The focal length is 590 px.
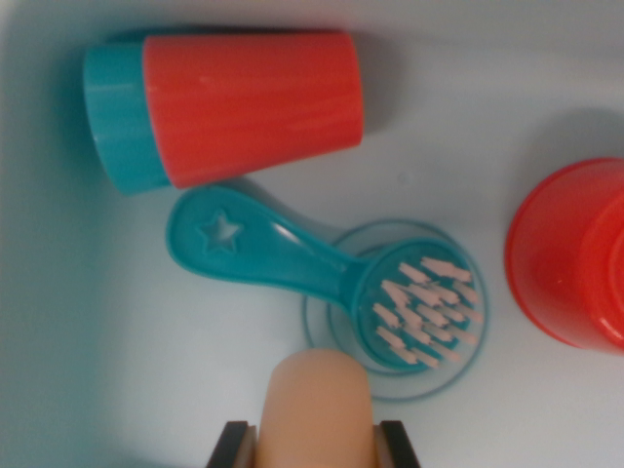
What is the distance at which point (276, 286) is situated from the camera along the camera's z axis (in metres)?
0.185

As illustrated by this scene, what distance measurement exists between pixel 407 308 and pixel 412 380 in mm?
34

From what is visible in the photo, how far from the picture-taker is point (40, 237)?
15.3cm

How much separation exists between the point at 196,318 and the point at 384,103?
0.090 meters

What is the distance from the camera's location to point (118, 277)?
18.7 cm

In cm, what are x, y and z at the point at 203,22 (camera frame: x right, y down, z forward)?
(-3.1, -6.0, 16.5)

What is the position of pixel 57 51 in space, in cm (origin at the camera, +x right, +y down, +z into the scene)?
(-6.4, -4.7, 14.9)

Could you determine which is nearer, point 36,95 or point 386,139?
point 36,95

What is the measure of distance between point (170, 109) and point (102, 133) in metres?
0.017

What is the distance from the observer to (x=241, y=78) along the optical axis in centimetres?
15.4

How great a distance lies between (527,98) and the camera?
18.4cm

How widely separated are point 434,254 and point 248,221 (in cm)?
5.7

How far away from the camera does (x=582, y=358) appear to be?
191 mm

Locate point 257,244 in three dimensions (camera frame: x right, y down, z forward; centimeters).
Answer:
(-1.8, 0.1, 18.3)

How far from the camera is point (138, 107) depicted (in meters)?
0.147

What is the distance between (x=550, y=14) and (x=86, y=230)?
138 mm

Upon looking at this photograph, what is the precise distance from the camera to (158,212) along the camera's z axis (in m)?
0.185

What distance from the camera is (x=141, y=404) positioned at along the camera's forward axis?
0.636ft

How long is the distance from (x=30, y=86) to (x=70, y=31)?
0.018 m

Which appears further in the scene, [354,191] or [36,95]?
[354,191]

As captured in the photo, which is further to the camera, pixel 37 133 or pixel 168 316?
pixel 168 316
